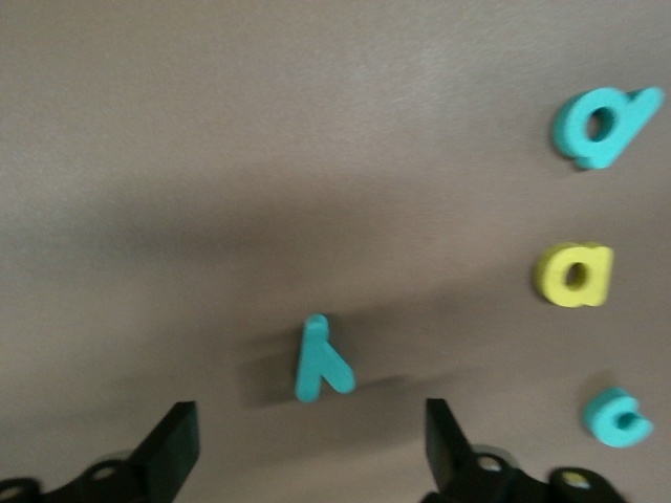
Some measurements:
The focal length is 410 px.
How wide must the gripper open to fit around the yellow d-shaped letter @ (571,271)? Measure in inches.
Probably around 1.1in.
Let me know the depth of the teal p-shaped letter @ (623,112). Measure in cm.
About 14.0cm from the camera.
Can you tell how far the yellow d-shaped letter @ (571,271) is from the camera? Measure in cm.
I'd estimate 16.0cm.
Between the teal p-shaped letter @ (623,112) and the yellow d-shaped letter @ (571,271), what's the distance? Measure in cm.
About 6.0cm apart.
